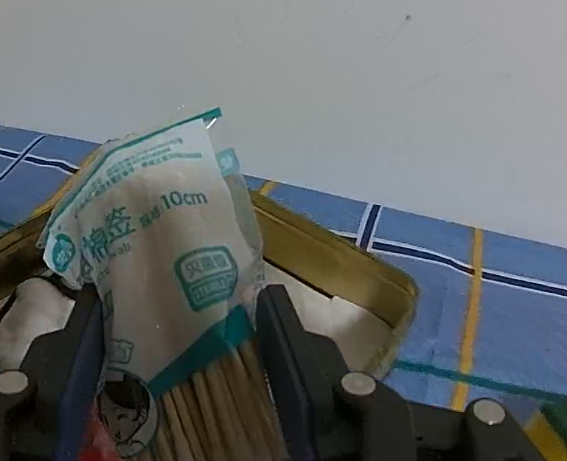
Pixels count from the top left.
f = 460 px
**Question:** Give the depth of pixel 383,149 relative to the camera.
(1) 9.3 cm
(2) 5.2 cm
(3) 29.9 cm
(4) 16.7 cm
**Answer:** (3) 29.9 cm

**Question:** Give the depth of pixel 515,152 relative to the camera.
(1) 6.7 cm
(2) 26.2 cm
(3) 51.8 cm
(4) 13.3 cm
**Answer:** (2) 26.2 cm

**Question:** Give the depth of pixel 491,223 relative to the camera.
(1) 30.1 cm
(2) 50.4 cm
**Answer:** (1) 30.1 cm

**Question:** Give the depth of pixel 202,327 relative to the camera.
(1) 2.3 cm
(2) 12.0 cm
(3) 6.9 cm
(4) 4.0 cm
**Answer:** (2) 12.0 cm

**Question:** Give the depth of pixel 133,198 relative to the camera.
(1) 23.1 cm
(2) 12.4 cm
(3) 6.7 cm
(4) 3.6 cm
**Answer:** (2) 12.4 cm

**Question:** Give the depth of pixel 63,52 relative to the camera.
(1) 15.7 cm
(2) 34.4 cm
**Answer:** (2) 34.4 cm

